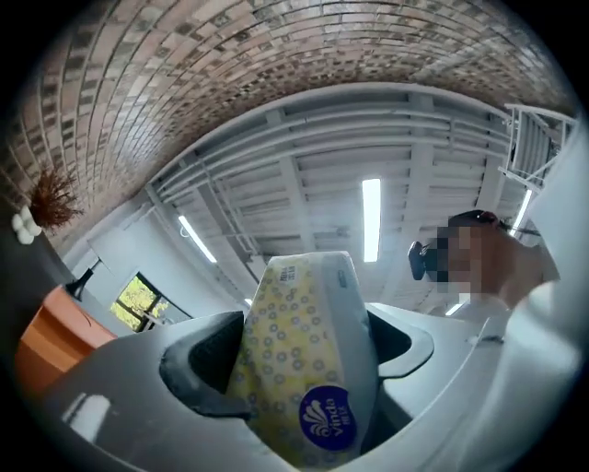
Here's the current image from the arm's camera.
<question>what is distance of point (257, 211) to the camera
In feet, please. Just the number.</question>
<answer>7.0</answer>
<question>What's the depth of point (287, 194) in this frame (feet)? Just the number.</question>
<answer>6.1</answer>
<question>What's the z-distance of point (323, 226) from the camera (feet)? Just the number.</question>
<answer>6.8</answer>
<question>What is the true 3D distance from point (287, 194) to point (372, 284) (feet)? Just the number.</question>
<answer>8.0</answer>
